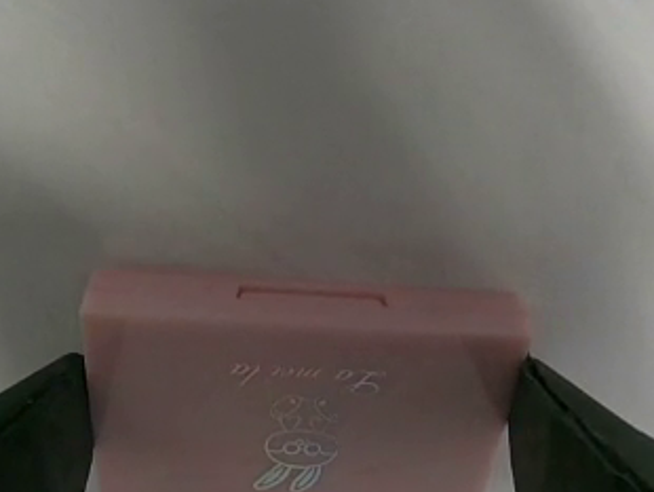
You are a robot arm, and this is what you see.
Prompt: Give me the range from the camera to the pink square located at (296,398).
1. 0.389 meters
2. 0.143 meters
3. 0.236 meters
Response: 2. 0.143 meters

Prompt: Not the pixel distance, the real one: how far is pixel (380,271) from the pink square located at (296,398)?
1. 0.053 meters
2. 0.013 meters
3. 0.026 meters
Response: 3. 0.026 meters

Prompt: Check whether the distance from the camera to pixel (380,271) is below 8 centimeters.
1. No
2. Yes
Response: 1. No

